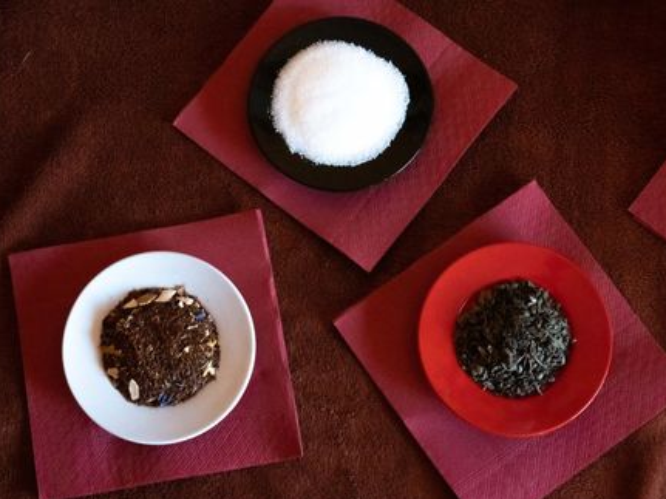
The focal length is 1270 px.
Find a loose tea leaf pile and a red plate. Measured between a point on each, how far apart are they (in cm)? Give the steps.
Loose tea leaf pile: pixel (159, 346), depth ≈ 62.6 cm
Red plate: pixel (580, 353), depth ≈ 62.9 cm
Offset across the image ≈ 20.8 cm
Depth offset = 62.9 − 62.6 = 0.3 cm
Straight-line distance = √(offset across the image² + depth offset²) = √(20.8² + 0.3²) = 20.8 cm
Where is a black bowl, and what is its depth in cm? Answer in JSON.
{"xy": [379, 48], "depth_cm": 66.0}
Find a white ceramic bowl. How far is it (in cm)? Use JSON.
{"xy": [98, 379], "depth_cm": 63.1}
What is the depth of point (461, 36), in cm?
67.6
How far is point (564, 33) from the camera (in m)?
0.673
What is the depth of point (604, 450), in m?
0.636
